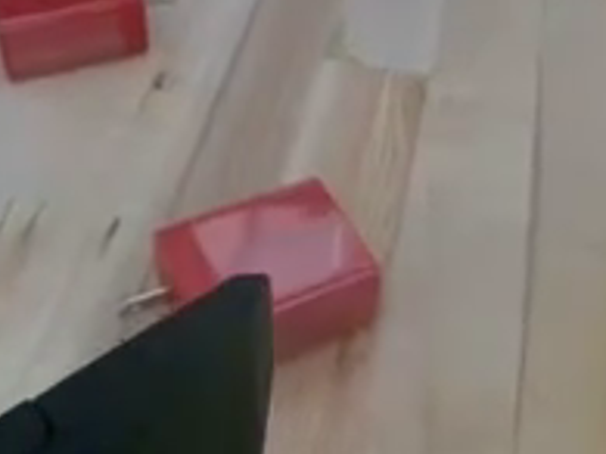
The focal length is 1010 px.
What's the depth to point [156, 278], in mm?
338 millimetres, roughly.
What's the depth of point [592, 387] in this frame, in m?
It's about 0.307 metres away.
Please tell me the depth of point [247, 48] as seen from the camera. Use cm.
It's about 41.6 centimetres away.
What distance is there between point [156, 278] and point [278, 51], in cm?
It's about 12.4 centimetres.
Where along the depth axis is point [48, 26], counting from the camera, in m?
About 0.389 metres.
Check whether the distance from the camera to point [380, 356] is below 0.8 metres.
yes
